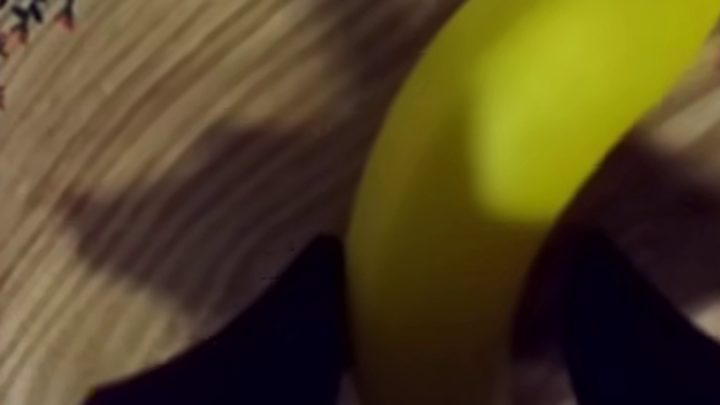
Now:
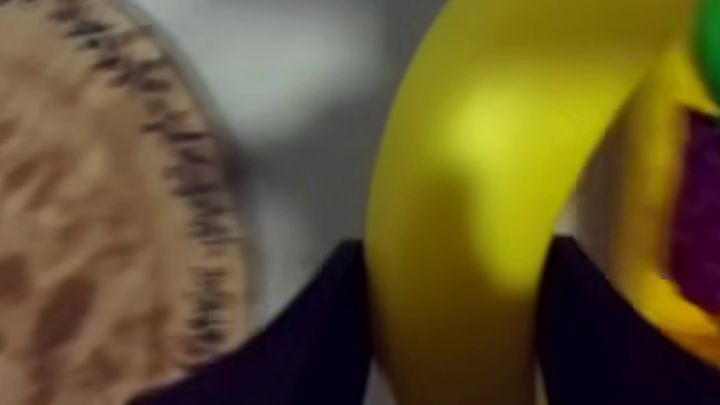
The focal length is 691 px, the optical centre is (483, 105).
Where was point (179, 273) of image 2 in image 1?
out of view
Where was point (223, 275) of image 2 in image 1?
out of view
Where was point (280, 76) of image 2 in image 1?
out of view
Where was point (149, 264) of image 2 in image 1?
out of view
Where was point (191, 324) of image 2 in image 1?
out of view
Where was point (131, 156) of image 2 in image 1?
out of view
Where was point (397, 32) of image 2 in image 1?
out of view
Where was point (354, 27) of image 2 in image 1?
out of view
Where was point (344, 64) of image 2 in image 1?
out of view
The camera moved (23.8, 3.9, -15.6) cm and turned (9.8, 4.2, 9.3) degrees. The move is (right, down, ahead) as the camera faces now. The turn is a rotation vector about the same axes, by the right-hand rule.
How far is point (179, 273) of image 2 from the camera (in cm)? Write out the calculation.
In image 1: out of view, so can't triangulate
Depth by eye: about 29.3 cm
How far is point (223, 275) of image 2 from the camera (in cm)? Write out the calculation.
In image 1: out of view, so can't triangulate
Depth by eye: about 29.2 cm
